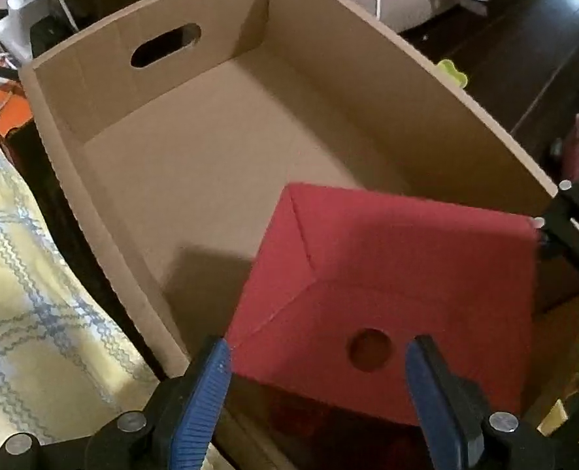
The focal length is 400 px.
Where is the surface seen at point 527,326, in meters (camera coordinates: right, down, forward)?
(0.086, 0.034, 0.127)

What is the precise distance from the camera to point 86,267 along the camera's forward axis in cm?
27.3

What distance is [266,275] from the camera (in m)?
0.168

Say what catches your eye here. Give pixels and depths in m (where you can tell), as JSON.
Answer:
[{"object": "cardboard box", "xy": [205, 145], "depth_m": 0.323}, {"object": "red box", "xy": [387, 290]}]

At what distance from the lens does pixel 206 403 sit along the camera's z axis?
3.58 inches

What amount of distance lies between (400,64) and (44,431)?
0.944ft

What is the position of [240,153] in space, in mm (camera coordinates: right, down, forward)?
(-40, -66, 323)

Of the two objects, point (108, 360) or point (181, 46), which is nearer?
point (108, 360)

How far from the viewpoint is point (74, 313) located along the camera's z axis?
4.80 inches

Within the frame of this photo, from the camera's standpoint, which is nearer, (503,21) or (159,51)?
(159,51)

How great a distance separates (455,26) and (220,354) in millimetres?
1187

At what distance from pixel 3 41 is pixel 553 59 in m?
1.416

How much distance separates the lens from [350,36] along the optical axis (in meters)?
0.283

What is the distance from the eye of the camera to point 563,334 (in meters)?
0.178

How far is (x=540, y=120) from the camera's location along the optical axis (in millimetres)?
914

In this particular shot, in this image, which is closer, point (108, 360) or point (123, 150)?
point (108, 360)

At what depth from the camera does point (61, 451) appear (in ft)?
0.218

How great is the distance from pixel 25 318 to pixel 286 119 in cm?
28.0
